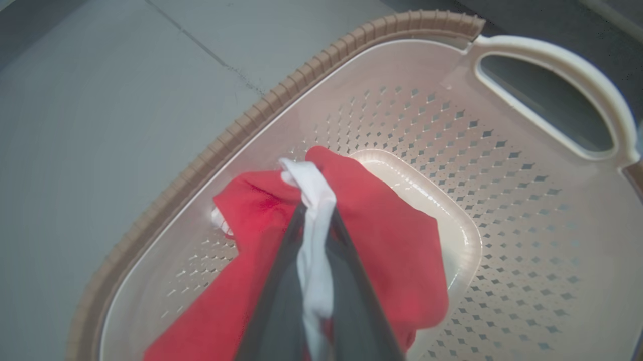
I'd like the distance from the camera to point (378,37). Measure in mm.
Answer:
About 151 millimeters.
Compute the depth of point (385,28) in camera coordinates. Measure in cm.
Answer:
About 14.4 centimeters.
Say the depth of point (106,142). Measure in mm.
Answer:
About 311 millimeters.
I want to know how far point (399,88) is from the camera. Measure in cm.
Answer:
About 18.2 centimeters.
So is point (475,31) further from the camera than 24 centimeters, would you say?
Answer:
No.
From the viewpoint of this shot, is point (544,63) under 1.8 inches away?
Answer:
No.
